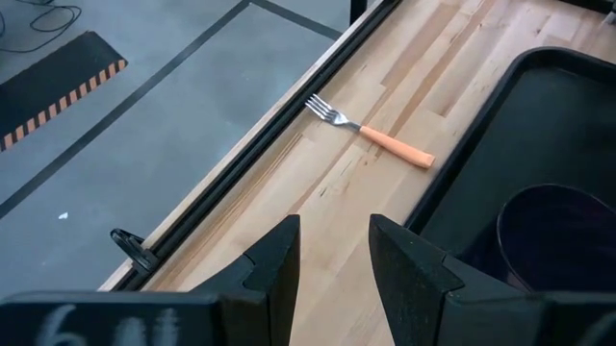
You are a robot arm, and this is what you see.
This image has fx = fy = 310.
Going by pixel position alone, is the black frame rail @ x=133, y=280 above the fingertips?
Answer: no
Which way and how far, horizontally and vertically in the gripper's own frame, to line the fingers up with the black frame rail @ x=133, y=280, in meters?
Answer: 0.227 m left / 0.193 m down
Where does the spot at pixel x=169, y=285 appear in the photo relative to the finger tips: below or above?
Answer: below
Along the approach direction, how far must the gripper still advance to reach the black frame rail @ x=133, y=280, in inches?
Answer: 8.4 in
